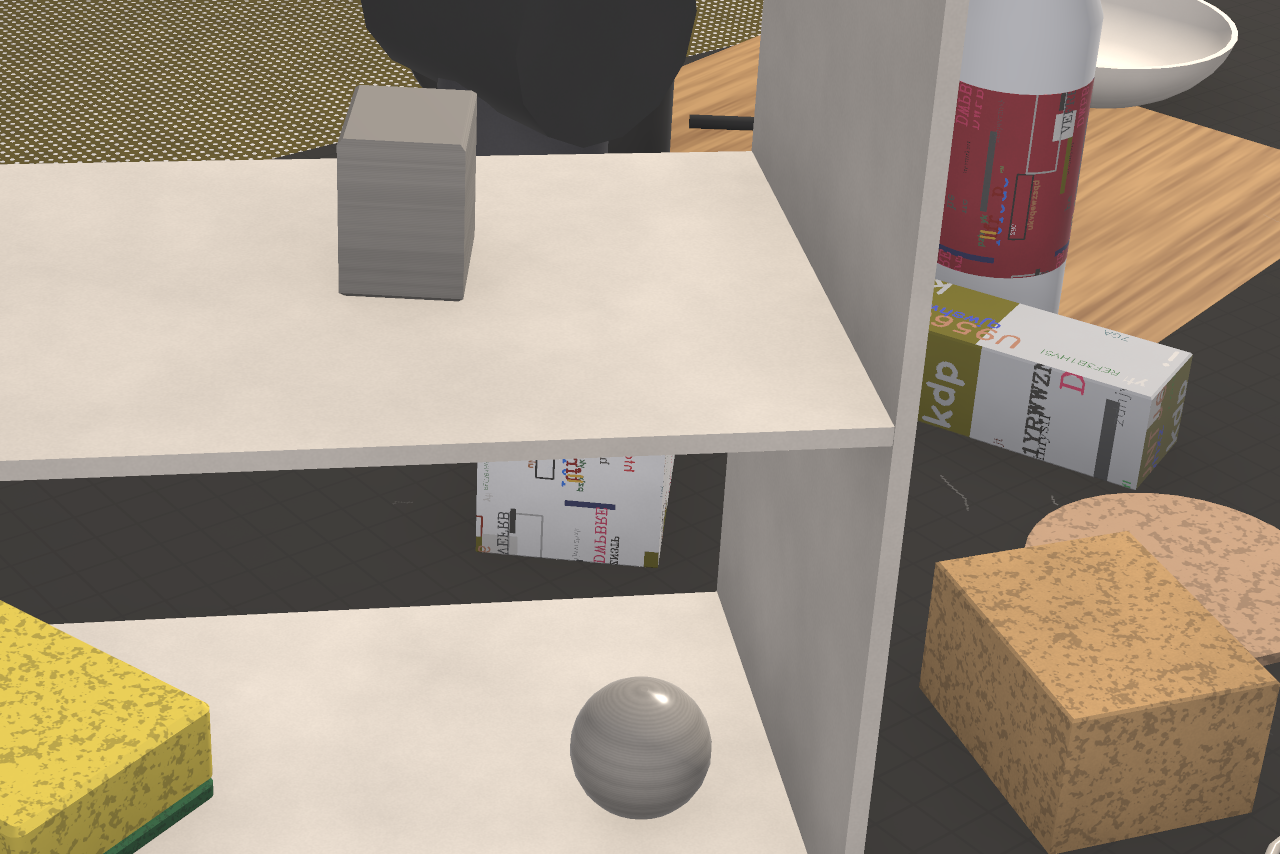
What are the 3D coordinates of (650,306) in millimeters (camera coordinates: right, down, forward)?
(3, -31, 603)

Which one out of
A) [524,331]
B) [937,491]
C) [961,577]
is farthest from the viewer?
[937,491]

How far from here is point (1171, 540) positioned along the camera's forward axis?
81.5 cm

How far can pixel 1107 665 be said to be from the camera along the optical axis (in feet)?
2.200

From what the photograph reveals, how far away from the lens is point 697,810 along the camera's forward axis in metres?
0.672

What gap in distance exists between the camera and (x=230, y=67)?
3525 millimetres

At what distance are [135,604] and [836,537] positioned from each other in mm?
258

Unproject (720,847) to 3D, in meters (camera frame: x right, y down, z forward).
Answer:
(0.022, 0.117, 0.658)

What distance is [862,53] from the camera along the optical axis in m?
0.570

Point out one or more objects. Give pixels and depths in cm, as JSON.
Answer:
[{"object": "block", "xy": [406, 193], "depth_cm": 58.4}, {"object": "box", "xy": [1095, 690], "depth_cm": 66.0}]

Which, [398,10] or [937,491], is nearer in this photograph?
[937,491]

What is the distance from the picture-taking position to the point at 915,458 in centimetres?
86.4

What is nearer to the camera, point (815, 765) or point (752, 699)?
point (815, 765)

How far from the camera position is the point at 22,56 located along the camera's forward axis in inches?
138.64

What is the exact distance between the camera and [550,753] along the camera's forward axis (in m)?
0.692

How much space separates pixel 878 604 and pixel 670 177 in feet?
0.519

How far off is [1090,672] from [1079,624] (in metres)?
0.024

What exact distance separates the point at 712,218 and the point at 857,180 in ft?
0.264
